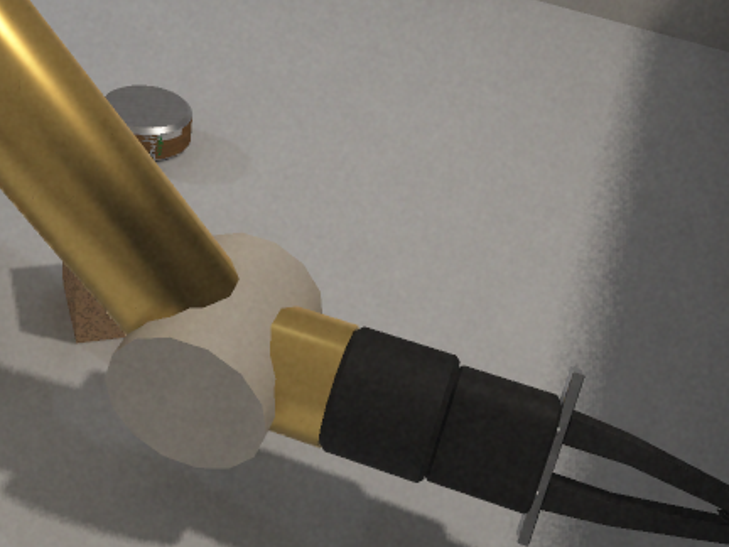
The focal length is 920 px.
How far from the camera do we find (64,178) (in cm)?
42.4

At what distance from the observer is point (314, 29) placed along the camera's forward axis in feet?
3.582

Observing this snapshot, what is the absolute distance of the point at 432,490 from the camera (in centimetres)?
57.7

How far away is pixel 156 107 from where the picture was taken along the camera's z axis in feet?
2.678

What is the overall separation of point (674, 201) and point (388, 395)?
559 mm

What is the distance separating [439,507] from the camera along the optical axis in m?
0.568

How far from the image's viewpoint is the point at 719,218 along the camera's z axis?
909 mm

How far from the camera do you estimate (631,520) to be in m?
0.466

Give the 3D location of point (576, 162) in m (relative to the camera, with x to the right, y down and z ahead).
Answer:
(0.213, -0.111, 0.946)

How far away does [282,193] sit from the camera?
0.808 m

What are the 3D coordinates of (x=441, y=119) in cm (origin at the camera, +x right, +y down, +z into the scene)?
(7.9, -16.1, 97.0)

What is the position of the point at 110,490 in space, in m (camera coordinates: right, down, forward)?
(-0.150, 0.128, 0.530)

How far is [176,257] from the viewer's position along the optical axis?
0.453 meters
